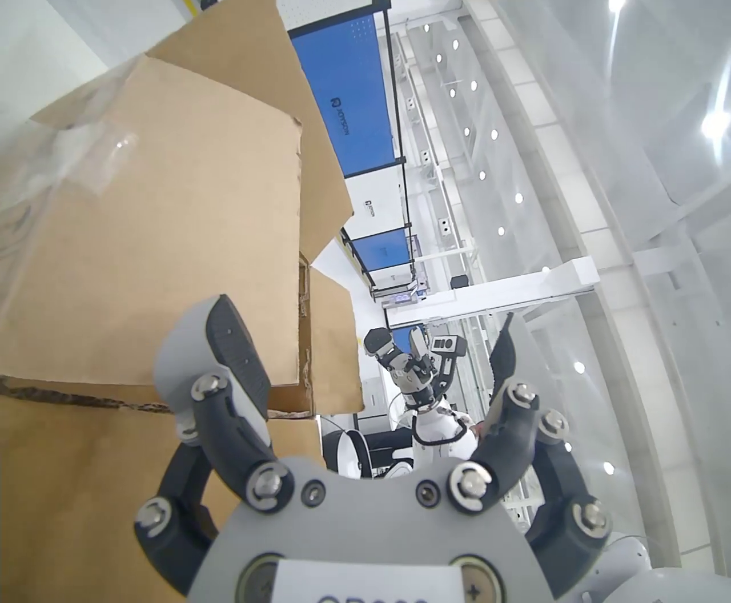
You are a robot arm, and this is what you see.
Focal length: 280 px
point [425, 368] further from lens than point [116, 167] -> Yes
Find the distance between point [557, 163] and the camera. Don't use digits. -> Six hundred seven centimetres
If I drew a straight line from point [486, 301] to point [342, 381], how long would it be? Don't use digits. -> Six hundred eighty-one centimetres
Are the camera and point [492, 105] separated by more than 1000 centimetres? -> No
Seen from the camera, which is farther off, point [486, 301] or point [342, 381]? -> Point [486, 301]
